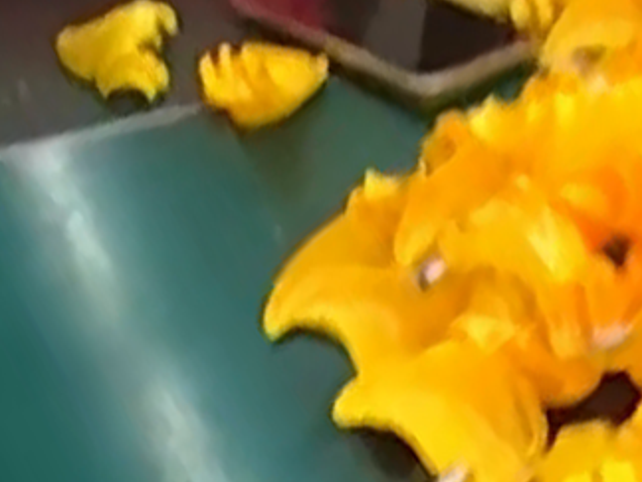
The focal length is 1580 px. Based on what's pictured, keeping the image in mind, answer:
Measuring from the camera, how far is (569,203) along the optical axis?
520 mm

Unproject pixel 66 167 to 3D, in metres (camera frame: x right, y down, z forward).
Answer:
(-0.109, -0.031, 0.677)

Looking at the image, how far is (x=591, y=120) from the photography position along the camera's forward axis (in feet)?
1.69

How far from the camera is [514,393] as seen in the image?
487 millimetres

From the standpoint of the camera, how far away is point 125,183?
662mm

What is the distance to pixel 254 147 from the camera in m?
0.69

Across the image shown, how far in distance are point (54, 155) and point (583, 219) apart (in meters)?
0.26

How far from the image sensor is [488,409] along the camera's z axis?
1.616ft

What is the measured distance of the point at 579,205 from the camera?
20.52 inches

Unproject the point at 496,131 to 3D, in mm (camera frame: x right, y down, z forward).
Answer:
(56, -35, 505)

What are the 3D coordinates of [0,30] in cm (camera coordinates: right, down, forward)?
(-17.1, -11.2, 84.8)

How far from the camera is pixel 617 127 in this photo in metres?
0.52

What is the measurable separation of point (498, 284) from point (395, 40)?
476 millimetres

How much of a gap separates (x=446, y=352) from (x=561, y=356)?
0.04 metres

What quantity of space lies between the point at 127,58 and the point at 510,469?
30.5cm

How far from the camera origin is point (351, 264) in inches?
21.89

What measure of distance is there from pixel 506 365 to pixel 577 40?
0.24 metres
